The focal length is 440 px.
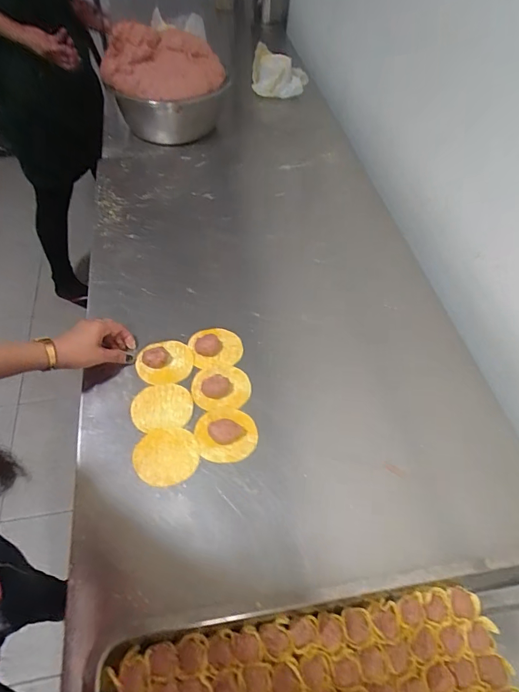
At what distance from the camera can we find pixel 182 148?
100.0cm

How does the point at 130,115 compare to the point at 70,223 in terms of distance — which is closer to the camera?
the point at 130,115

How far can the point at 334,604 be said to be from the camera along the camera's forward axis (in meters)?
0.458

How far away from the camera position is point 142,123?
100.2 cm

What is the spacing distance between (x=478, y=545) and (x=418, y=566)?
0.270 ft

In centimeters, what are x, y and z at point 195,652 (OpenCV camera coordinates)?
(-6.3, 30.2, 42.9)

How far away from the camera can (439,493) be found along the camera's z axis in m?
0.556

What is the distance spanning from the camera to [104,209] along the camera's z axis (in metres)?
0.887

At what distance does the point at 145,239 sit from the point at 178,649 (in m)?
0.663

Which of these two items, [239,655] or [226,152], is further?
[226,152]

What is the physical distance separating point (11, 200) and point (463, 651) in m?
1.754

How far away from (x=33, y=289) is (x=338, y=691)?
170.5cm

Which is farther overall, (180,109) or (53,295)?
(53,295)

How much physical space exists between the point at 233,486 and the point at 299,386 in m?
0.183

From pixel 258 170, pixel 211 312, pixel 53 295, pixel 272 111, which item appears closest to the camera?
pixel 211 312

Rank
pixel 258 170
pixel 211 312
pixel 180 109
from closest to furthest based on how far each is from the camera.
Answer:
1. pixel 211 312
2. pixel 180 109
3. pixel 258 170

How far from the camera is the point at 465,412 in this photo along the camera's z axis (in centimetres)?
64.9

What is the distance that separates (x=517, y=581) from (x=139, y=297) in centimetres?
66.1

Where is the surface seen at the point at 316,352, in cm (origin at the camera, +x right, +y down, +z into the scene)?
(9.0, 1.0, 69.4)

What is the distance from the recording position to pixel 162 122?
99.7cm

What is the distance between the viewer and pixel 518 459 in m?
0.593

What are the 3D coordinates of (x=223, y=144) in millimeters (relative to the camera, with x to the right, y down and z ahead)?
(-94, -533, 1153)

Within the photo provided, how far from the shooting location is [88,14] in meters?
1.195
